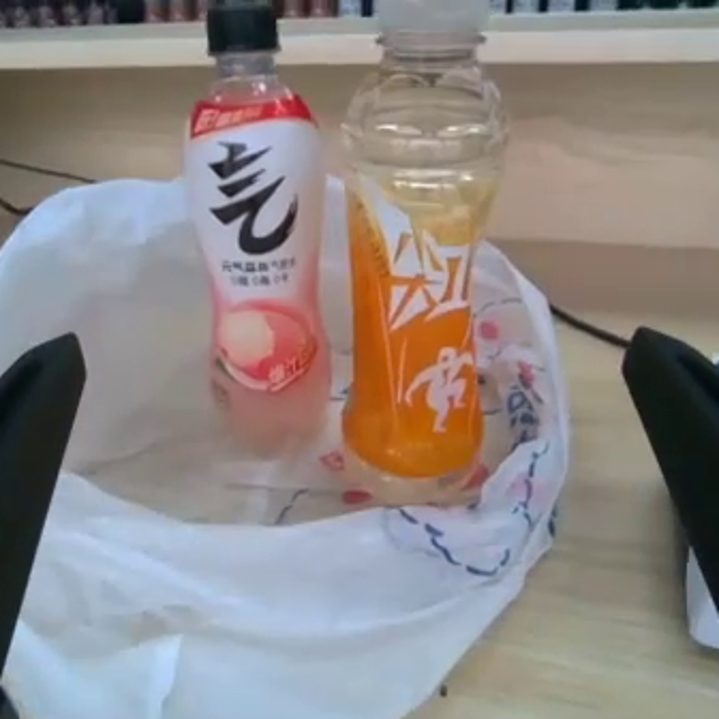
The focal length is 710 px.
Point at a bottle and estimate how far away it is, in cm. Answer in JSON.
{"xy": [251, 161], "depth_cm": 29.5}
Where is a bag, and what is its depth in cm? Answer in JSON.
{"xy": [251, 604], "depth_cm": 24.8}
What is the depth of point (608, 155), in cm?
56.4
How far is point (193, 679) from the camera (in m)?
0.23
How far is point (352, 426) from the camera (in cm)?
33.6
